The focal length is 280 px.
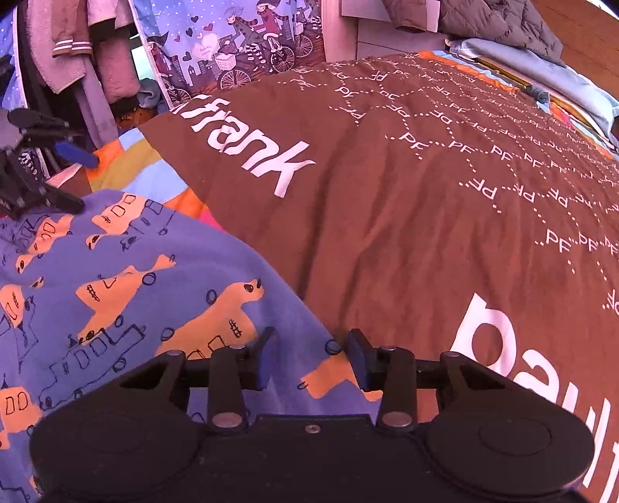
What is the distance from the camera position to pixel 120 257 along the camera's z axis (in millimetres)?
197

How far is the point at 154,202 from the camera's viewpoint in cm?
23.4

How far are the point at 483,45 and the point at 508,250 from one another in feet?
3.132

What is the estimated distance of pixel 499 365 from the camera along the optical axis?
0.154 metres

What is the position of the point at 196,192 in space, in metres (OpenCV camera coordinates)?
(-0.110, -0.069, 0.245)

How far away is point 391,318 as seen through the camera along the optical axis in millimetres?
176

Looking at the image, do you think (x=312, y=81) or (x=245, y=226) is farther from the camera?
(x=312, y=81)

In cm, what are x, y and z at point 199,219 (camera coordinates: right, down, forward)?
(-9.6, -4.0, 22.5)

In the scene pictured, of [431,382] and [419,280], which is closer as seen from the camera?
[431,382]

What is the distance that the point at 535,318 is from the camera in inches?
6.76

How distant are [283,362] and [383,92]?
42.3 cm

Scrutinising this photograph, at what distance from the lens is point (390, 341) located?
0.549 feet

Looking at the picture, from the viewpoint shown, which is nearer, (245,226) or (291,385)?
(291,385)

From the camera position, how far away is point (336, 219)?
224 millimetres

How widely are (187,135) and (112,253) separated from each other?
0.175 metres

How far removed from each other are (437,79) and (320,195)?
48.9 centimetres

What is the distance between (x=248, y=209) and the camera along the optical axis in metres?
0.231

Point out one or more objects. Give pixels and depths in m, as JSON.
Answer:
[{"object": "pants", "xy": [128, 293], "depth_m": 0.178}, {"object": "printed curtain", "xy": [231, 42], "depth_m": 0.617}, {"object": "brown bedspread", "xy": [406, 201], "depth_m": 0.240}]
